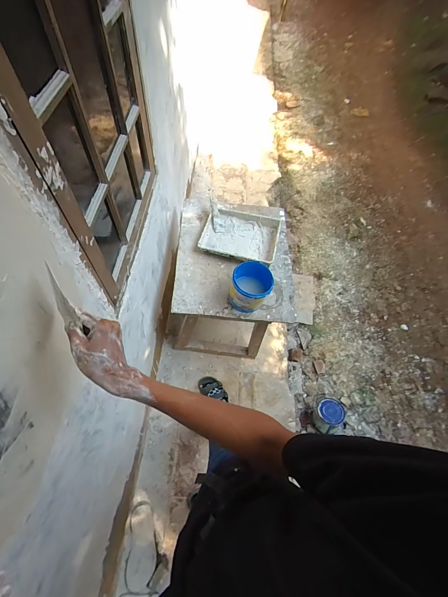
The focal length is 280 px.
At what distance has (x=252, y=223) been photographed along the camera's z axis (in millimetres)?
1439

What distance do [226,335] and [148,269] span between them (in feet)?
2.47

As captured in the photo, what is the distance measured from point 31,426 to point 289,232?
235.6 centimetres

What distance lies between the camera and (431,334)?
84.52 inches

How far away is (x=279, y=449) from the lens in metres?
0.38

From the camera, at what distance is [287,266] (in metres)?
1.36

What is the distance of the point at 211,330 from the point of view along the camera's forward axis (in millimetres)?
1703

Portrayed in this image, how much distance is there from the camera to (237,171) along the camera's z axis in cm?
257.9

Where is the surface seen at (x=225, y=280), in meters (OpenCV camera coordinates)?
(0.008, -0.079, 1.258)

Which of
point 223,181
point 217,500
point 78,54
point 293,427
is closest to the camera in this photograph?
point 217,500

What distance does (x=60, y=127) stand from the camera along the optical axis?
51.5 cm

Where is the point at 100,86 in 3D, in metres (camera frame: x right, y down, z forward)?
(-0.295, -0.505, 0.667)

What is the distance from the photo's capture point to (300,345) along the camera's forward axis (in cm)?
191.2

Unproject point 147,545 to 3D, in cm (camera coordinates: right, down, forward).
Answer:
(-33.0, 107.0, 121.2)

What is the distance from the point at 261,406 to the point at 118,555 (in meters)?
0.87

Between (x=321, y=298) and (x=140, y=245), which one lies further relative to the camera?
(x=321, y=298)

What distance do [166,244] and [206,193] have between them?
106.7cm

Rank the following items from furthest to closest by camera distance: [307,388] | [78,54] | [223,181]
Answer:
[223,181] > [307,388] > [78,54]

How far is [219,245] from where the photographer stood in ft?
4.43

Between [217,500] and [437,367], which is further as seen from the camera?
[437,367]

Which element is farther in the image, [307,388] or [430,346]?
[430,346]

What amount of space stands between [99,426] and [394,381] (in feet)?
6.11

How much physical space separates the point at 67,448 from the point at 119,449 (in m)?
0.43
